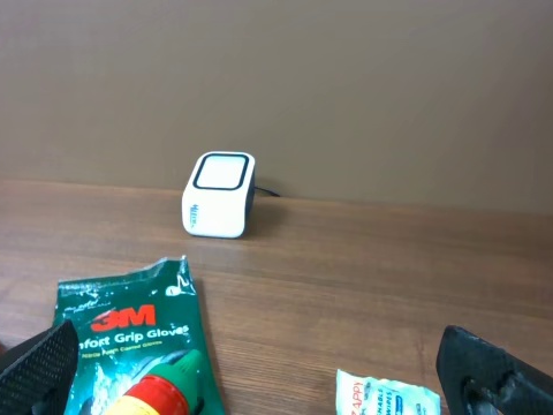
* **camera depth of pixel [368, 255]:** 0.480 m
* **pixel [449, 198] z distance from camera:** 0.599 m
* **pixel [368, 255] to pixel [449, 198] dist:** 0.210 m
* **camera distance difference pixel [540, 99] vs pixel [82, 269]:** 0.069 m
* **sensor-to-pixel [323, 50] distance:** 0.535 m
